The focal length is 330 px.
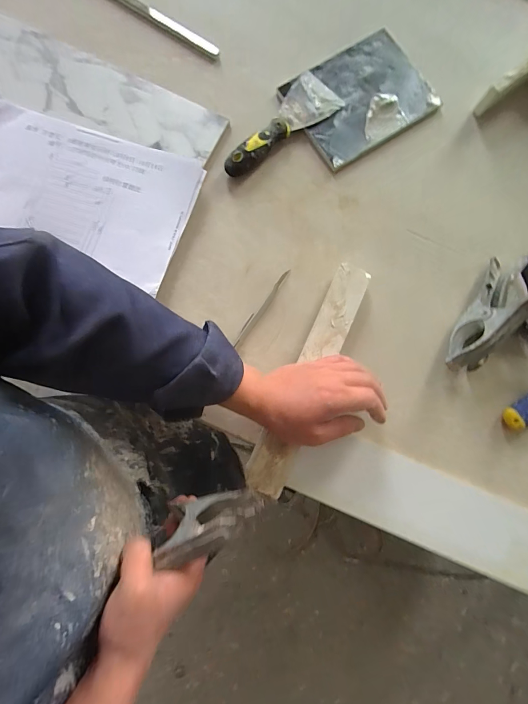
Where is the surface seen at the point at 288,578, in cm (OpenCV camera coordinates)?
(9.4, 85.6, 123.2)

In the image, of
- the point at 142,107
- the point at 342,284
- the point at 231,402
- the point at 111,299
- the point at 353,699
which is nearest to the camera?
the point at 111,299

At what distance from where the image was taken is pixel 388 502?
1.308 feet

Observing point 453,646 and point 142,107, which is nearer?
point 142,107

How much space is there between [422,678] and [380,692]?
0.532 feet

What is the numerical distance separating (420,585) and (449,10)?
1.609 meters

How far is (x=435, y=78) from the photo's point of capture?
52.4cm

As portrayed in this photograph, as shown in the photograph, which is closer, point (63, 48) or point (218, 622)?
point (63, 48)

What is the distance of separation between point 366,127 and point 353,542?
133.8cm

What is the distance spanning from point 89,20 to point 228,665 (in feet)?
6.089

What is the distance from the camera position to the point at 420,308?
44.3 cm

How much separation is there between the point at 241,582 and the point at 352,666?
1.693 feet

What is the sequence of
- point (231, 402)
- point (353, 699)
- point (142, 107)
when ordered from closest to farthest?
1. point (231, 402)
2. point (142, 107)
3. point (353, 699)

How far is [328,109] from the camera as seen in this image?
45.5cm

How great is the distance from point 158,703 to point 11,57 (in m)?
1.895

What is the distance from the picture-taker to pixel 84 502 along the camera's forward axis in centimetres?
29.1

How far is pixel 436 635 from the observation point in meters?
1.210

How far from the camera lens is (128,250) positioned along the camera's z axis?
16.68 inches

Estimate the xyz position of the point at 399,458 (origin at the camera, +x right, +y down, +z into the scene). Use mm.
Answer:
(172, 134, 413)

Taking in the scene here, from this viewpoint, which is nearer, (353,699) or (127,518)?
(127,518)

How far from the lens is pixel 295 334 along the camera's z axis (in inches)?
16.89

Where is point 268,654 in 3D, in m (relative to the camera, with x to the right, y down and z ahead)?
(0.016, 1.137, 1.227)

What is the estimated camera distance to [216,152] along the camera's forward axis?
458 mm
